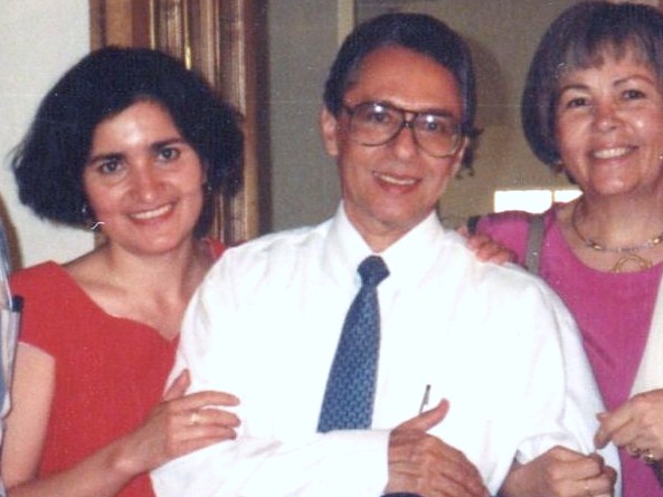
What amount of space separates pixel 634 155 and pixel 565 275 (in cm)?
23

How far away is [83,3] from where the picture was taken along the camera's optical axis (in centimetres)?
340

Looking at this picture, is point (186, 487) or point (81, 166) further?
point (81, 166)

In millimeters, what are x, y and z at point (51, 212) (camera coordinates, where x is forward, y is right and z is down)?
(2084, -457, -58)

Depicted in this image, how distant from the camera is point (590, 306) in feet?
6.67

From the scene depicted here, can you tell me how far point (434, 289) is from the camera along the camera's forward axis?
1.82m

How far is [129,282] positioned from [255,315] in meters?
0.34

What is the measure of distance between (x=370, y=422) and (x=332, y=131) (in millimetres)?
452

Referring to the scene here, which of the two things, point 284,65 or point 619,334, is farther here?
point 284,65

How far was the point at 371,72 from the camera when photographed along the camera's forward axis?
185cm

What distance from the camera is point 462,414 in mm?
1722

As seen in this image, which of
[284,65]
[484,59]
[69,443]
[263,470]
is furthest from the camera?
[484,59]

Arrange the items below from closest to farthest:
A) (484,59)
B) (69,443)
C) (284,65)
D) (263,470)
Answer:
(263,470), (69,443), (284,65), (484,59)

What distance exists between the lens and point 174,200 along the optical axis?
2052 millimetres

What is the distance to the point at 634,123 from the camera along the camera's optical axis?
2.02 metres

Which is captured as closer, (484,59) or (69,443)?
(69,443)

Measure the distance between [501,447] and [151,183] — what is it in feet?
2.36

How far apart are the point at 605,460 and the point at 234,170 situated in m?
0.88

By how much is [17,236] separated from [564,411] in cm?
211

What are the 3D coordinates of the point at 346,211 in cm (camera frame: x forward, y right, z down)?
(189, 2, -5)

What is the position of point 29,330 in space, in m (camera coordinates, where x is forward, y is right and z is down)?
(2.00, -0.47, 0.13)

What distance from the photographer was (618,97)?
6.65 feet

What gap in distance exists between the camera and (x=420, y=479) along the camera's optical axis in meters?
1.59
